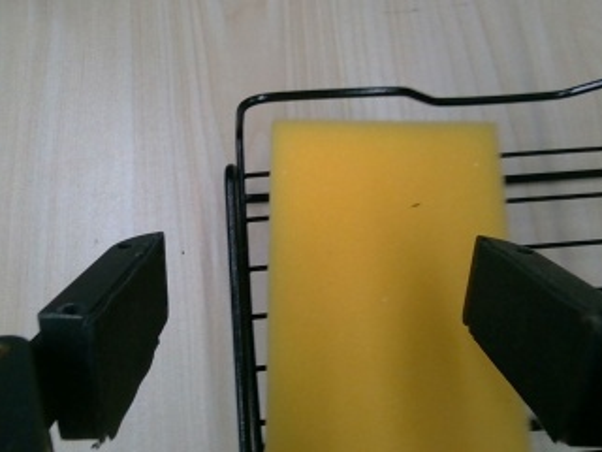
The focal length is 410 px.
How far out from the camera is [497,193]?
12.9 centimetres

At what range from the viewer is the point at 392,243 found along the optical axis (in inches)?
4.74

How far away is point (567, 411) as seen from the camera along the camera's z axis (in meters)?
0.063

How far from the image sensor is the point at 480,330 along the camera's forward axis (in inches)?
3.32

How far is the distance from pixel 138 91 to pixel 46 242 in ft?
0.277

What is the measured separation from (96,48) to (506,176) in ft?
0.695

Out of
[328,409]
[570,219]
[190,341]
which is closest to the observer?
[328,409]

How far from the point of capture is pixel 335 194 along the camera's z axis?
123 mm

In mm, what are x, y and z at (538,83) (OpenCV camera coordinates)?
(118, -71, 210)

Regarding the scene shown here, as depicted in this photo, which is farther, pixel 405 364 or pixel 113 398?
pixel 405 364

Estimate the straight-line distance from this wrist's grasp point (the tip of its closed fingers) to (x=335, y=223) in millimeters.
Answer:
14

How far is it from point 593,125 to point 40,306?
27.3 cm

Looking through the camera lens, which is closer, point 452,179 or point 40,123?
point 452,179

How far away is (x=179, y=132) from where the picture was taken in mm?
194

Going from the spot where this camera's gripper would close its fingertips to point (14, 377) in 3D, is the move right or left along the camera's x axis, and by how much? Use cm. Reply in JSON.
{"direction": "left", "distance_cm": 4.2}

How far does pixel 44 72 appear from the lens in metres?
0.197

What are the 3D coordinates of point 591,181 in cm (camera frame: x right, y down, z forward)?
(13.7, -2.1, 20.0)

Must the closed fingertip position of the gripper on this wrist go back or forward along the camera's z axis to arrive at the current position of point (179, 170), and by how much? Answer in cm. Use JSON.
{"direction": "forward", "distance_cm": 7.8}

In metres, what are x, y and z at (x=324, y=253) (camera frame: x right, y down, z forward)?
(0.007, 0.008, 0.119)

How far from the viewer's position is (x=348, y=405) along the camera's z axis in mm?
111

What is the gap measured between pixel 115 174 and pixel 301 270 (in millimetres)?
118

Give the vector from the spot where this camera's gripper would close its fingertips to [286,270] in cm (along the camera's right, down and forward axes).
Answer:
(-0.6, 0.6, 0.6)

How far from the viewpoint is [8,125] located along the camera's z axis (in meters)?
0.190

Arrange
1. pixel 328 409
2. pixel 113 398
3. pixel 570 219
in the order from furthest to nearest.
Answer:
pixel 570 219 > pixel 328 409 > pixel 113 398

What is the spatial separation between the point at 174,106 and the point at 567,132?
191 mm

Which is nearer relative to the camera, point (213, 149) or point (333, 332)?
point (333, 332)

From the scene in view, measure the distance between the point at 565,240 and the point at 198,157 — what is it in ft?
0.570
